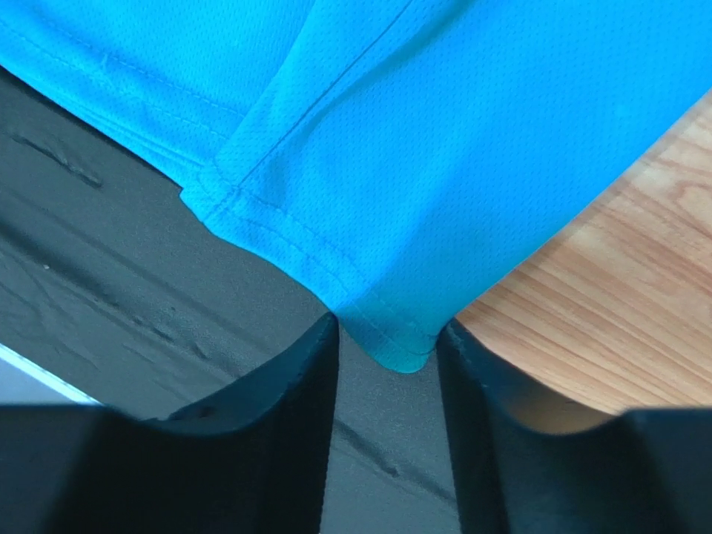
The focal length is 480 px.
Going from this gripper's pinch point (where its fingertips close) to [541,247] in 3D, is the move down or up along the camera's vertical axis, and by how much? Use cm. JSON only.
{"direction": "up", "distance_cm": 2.2}

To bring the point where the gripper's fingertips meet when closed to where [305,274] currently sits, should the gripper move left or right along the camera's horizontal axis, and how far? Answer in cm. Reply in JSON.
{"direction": "left", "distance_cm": 2.6}

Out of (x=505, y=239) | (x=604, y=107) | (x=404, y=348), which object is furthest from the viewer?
(x=404, y=348)

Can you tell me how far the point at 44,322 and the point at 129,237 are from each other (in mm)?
65

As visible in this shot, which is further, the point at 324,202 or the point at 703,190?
the point at 324,202

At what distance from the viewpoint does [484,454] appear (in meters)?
0.07

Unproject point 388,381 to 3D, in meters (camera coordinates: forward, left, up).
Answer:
(0.164, -0.011, -0.039)

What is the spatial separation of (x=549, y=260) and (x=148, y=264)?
0.13 m

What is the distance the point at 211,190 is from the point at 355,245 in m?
0.05

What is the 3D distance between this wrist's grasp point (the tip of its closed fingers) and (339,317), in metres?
0.02

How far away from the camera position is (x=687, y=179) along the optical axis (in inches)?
4.33

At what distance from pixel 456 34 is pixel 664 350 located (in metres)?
0.10

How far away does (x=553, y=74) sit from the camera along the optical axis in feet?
0.35

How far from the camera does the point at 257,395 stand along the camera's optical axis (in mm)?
86

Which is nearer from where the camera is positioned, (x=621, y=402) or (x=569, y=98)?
(x=569, y=98)

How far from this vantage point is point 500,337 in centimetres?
14.6

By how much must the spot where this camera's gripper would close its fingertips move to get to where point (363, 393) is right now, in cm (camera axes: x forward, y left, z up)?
(2.0, 0.8, -2.8)

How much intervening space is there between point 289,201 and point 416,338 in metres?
0.06

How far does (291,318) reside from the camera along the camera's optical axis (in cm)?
16.5

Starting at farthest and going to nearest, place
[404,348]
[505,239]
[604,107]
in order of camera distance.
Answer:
[404,348]
[505,239]
[604,107]

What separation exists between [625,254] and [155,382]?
0.18m

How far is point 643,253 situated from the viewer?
12.1 cm

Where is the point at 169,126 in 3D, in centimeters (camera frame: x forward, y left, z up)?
(14.6, 5.5, 4.2)

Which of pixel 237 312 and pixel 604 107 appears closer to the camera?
pixel 604 107

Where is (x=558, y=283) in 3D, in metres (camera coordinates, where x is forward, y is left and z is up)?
(0.132, -0.058, -0.005)

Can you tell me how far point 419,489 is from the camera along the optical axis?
0.593ft

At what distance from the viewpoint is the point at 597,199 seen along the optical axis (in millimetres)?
119
